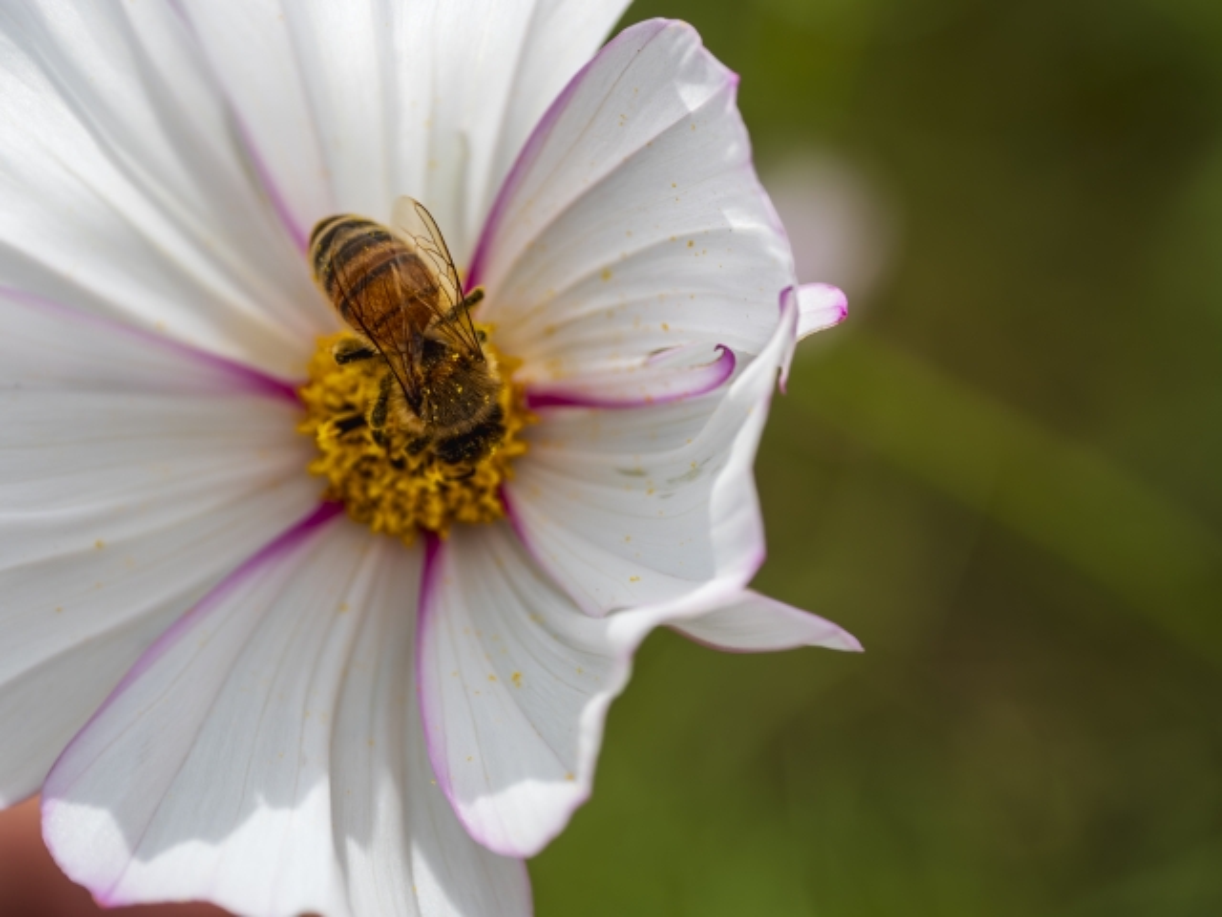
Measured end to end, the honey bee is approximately 1.3 cm.
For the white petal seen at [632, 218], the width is 1.7 cm.
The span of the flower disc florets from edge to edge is 1.1 cm.
